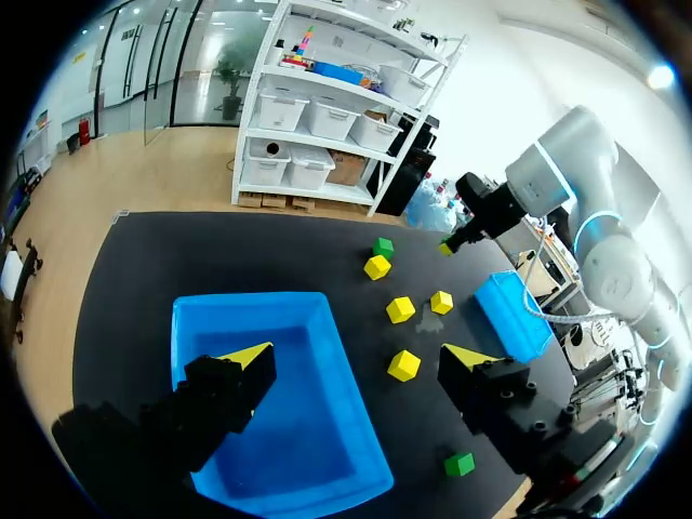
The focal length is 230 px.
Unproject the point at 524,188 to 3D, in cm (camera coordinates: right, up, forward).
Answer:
(23.4, 10.5, 24.0)

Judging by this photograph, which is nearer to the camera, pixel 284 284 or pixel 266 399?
pixel 266 399

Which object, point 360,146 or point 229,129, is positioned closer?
point 360,146

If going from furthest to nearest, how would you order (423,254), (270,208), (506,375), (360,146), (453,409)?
(270,208) > (360,146) > (423,254) > (453,409) > (506,375)

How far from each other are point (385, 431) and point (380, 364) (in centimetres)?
9.8

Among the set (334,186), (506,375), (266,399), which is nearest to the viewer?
(506,375)

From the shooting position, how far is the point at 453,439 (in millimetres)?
244

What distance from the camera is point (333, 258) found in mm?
398

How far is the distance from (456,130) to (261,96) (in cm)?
211.0

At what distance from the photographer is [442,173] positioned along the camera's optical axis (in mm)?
2459

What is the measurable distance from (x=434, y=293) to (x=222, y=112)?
309.2 centimetres

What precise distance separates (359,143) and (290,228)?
1248 mm

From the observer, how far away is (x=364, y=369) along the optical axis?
0.932 ft

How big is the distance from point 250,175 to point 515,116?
3.218 meters

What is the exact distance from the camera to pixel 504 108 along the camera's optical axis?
6.286 feet

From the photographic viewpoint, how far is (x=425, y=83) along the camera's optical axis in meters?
1.089

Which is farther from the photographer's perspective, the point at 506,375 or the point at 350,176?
the point at 350,176

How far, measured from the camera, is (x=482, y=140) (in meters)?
2.221

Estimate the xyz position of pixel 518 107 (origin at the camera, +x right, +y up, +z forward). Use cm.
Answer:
(216.3, 209.0, 190.2)

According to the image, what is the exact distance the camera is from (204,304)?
19.2cm

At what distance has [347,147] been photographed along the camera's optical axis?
1341 mm

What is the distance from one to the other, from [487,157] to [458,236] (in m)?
2.924

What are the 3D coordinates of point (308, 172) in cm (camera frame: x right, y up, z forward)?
(-31.9, 61.3, 141.7)
